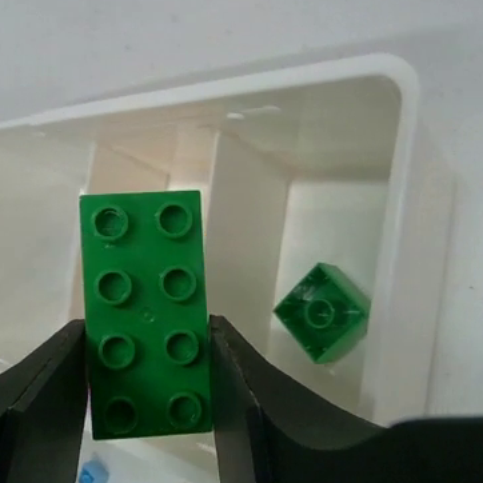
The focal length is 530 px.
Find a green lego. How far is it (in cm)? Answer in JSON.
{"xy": [142, 238], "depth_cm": 13.6}
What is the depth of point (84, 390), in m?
0.135
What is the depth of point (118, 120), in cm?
24.1
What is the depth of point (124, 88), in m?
0.375
